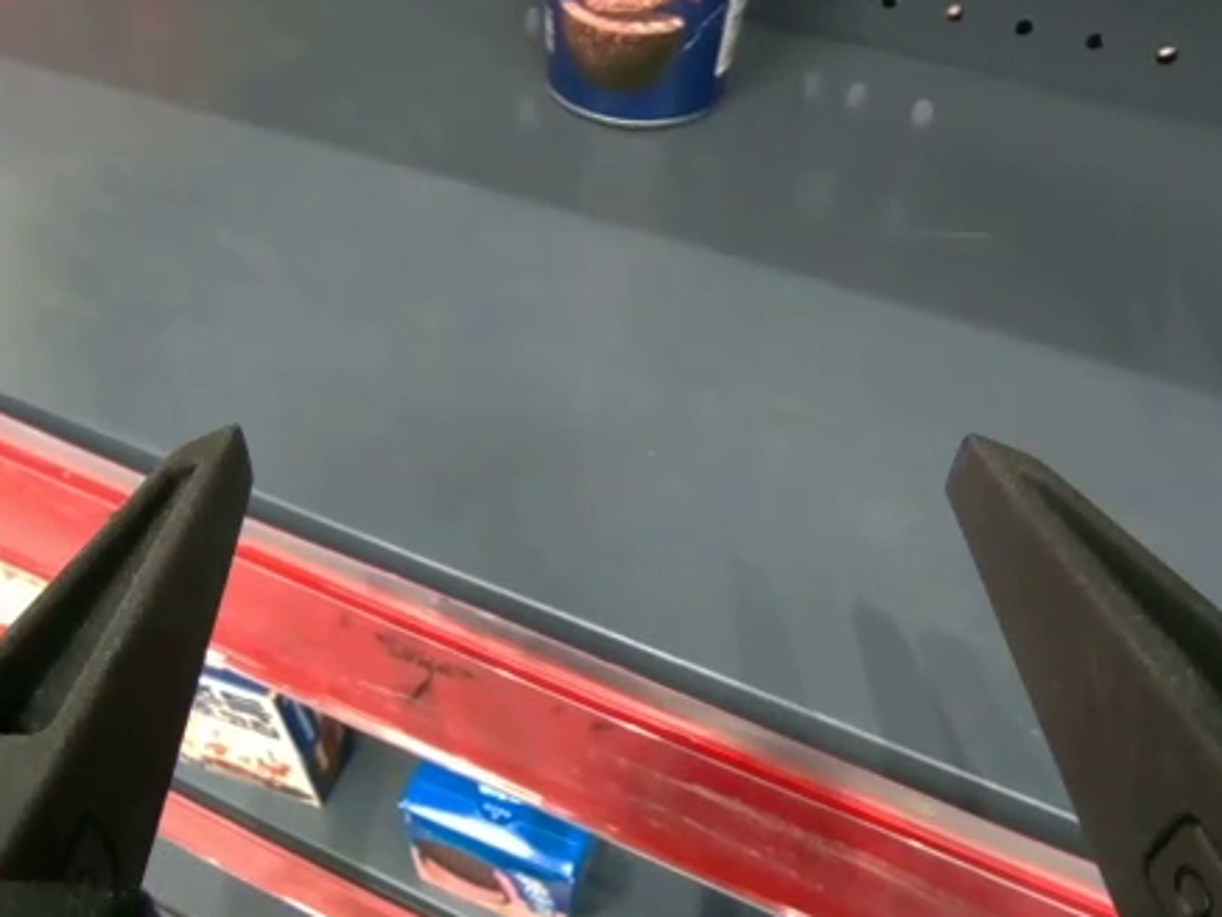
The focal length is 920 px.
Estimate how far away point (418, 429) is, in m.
0.230
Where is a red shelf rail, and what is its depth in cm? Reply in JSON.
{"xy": [809, 837], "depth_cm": 18.5}
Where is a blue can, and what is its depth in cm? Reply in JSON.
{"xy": [641, 40], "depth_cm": 28.6}
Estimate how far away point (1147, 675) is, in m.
0.083
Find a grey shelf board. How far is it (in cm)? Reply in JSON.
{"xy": [611, 359], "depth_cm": 24.3}
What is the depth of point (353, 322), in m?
0.252
